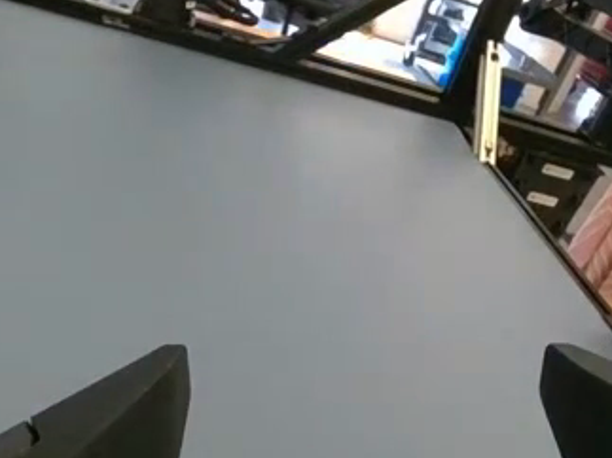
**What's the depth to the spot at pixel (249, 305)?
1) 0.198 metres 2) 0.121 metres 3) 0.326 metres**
3) 0.326 metres

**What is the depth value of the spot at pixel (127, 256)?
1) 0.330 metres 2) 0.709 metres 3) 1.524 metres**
1) 0.330 metres

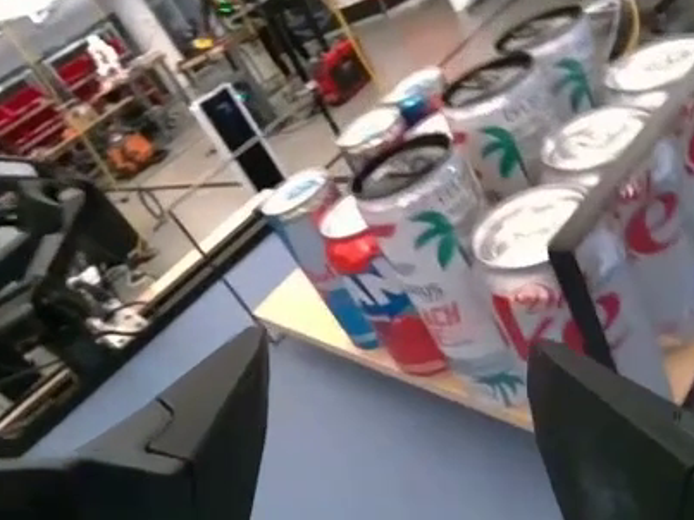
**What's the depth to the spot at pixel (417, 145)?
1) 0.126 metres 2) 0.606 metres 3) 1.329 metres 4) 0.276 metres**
4) 0.276 metres

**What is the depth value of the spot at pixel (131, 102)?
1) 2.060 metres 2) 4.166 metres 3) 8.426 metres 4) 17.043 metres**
2) 4.166 metres

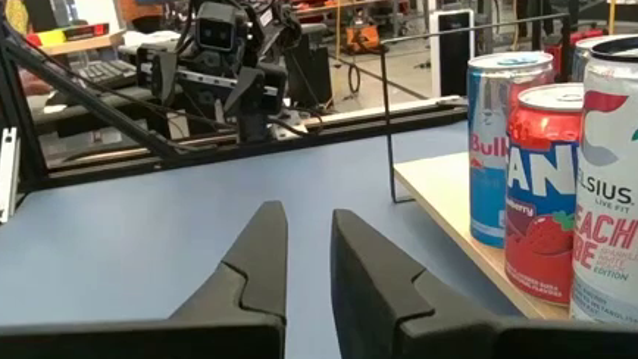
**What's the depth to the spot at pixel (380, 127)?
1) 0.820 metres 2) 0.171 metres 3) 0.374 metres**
1) 0.820 metres

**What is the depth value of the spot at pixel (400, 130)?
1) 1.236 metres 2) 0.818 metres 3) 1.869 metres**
2) 0.818 metres

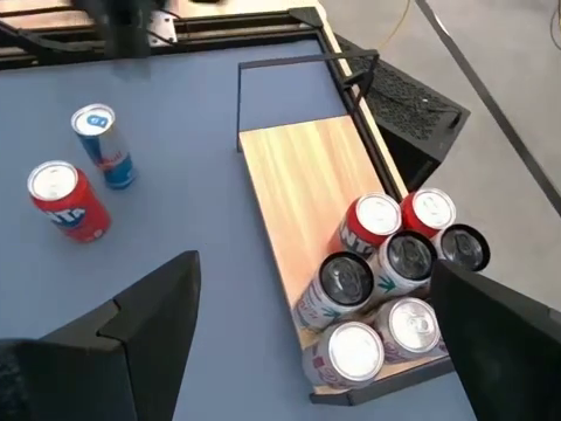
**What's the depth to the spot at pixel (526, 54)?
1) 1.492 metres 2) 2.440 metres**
2) 2.440 metres

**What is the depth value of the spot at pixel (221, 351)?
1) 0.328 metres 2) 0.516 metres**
2) 0.516 metres

